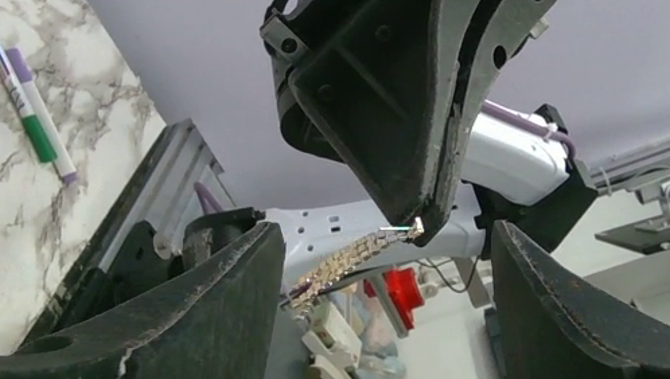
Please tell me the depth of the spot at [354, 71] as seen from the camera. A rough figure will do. 21 centimeters
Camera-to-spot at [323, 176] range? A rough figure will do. 85 centimeters
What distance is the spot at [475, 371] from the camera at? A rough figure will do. 281 centimeters
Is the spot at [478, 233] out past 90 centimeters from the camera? nope
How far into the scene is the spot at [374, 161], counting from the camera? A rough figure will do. 18 centimeters
